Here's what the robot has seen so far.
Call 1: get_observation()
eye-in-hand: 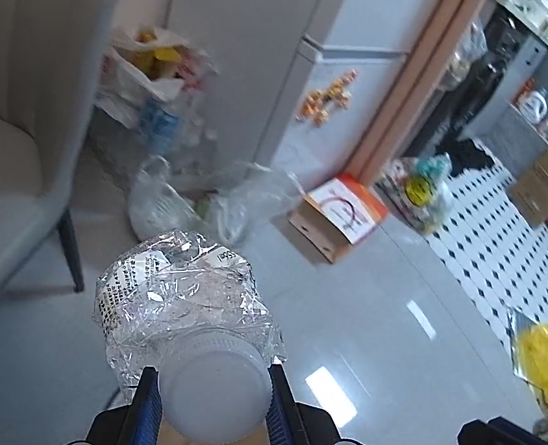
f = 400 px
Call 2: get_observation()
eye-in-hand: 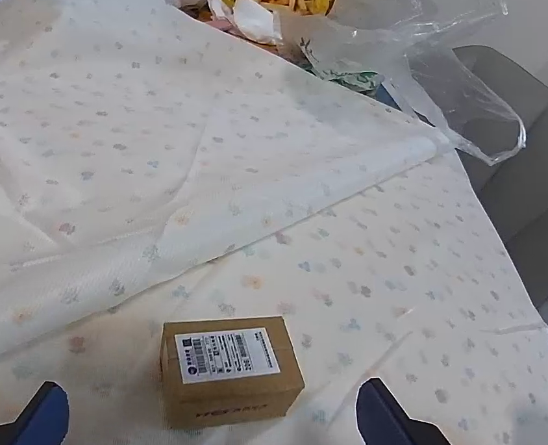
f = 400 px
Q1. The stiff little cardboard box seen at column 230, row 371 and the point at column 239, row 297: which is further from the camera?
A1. the point at column 239, row 297

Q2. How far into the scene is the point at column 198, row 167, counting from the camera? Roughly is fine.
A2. about 10 inches

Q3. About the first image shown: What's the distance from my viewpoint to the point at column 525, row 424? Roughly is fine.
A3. about 44 inches

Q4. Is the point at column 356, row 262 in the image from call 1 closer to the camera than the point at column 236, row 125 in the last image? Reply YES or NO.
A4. NO

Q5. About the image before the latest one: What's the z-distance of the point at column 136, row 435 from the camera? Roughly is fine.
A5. about 3 inches

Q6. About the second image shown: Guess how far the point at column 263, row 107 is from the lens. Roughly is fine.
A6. about 14 inches

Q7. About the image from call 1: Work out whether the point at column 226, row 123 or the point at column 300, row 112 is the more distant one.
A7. the point at column 226, row 123

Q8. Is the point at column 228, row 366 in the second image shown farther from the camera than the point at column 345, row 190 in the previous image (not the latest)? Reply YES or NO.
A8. NO

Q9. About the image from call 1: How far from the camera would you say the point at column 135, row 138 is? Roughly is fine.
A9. about 38 inches

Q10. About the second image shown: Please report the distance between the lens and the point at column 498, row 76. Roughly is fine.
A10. about 25 inches

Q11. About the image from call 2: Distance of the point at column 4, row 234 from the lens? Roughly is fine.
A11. about 6 inches

